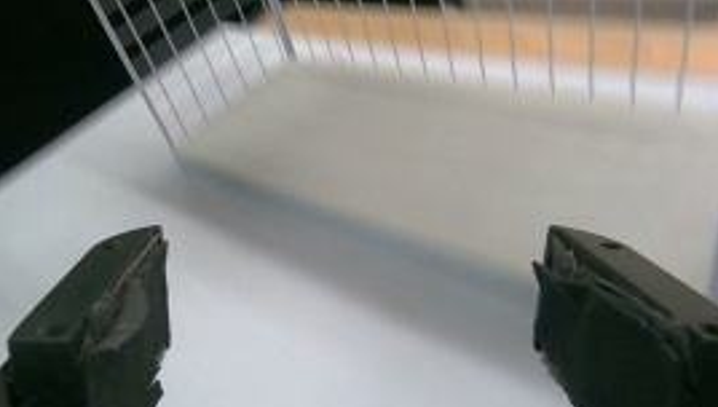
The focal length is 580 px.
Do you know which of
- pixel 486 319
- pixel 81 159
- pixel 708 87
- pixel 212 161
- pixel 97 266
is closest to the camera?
pixel 97 266

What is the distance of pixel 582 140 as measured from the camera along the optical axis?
35.8 centimetres

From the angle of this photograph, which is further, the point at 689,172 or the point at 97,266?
the point at 689,172

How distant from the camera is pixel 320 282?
13.54 inches

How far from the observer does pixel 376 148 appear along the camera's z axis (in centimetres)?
40.2

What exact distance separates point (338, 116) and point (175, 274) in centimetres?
16.9

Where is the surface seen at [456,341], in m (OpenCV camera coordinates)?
(0.048, 0.069, 0.291)

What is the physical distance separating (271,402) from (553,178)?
0.649ft

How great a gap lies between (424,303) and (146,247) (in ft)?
0.781

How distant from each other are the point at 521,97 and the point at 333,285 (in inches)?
7.19

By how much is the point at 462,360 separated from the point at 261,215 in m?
0.183

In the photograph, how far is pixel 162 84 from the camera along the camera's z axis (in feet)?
1.911

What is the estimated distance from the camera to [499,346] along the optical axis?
28.3 centimetres

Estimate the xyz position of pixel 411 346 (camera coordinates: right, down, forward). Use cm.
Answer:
(2.6, 7.3, 29.5)

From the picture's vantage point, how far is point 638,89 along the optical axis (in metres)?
0.380

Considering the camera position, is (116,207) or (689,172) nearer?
(689,172)

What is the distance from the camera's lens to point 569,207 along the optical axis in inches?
12.60

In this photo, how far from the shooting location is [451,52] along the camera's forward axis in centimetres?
47.1

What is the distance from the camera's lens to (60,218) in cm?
46.3

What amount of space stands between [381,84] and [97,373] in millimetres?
417

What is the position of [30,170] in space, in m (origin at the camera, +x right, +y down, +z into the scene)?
(-0.317, -0.033, 0.536)

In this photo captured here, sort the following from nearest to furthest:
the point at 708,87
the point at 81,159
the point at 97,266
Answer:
the point at 97,266 < the point at 708,87 < the point at 81,159

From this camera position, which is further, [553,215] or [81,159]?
[81,159]
